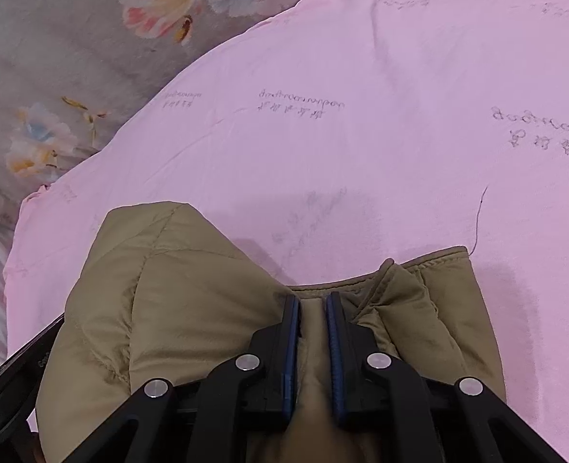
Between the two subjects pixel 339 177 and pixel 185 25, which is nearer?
pixel 339 177

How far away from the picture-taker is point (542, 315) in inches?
3.26

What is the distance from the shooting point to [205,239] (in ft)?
0.449

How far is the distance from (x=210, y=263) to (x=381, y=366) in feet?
0.267

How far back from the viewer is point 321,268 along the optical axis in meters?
0.154

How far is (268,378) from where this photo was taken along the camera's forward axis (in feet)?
0.244

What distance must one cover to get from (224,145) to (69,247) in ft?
1.187

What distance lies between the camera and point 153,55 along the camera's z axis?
17.95 inches

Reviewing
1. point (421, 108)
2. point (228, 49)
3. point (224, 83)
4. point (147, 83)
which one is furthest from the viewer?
point (147, 83)

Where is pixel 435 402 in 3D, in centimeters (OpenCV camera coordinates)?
(3.8, 4.5, 6.1)

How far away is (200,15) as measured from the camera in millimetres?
416

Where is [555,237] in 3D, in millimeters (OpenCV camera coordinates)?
(120, 3, 92)

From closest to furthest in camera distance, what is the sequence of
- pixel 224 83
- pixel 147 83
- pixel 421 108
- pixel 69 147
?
1. pixel 421 108
2. pixel 224 83
3. pixel 147 83
4. pixel 69 147

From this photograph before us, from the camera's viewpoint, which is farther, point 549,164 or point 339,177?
point 339,177

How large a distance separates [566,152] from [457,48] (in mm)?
143

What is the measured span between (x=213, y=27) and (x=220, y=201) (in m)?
0.407

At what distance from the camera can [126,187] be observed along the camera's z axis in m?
0.395

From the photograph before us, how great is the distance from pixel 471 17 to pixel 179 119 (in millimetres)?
389

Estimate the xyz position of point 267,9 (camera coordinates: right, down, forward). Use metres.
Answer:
(-0.043, -0.401, 0.434)

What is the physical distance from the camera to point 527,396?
0.234ft

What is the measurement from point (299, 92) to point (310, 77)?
23 millimetres

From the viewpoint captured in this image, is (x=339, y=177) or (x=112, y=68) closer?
(x=339, y=177)

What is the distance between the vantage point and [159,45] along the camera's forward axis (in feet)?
1.447
